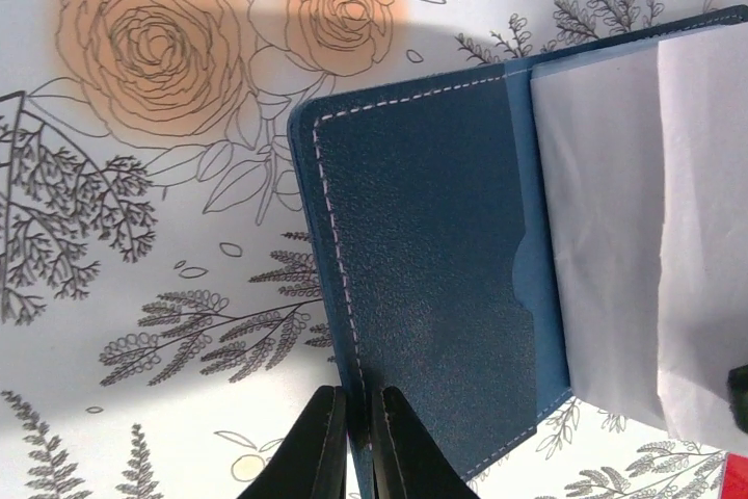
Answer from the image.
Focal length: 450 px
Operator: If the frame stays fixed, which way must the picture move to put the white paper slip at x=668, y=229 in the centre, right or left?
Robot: Left
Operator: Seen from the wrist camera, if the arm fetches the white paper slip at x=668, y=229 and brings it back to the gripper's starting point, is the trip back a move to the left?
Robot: Yes
